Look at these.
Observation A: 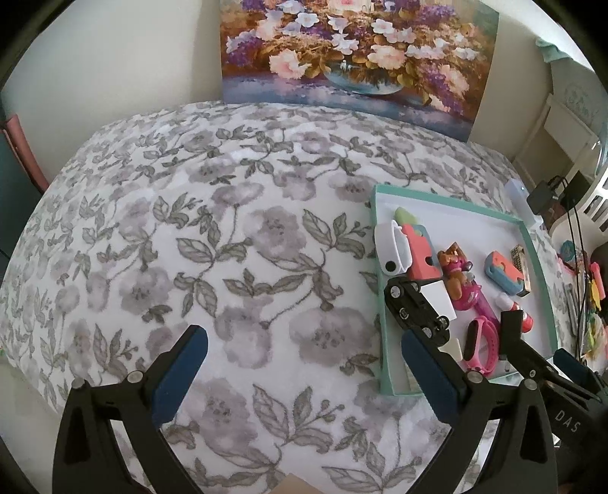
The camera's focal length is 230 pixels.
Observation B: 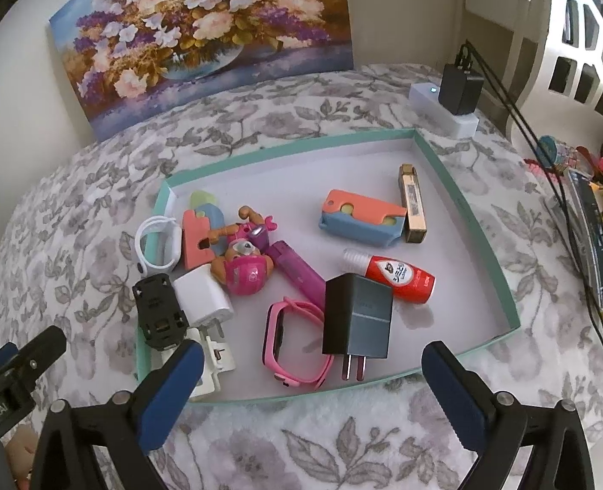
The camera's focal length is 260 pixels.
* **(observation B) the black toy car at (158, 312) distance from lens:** 7 in
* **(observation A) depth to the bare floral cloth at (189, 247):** 9 in
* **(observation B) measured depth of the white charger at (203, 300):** 7 in
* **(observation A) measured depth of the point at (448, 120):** 15 in
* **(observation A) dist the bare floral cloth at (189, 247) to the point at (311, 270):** 5 in
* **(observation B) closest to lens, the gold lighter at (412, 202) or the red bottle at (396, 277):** the red bottle
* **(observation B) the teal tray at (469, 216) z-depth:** 8 in
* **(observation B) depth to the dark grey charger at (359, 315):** 6 in
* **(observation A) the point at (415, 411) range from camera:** 6 in
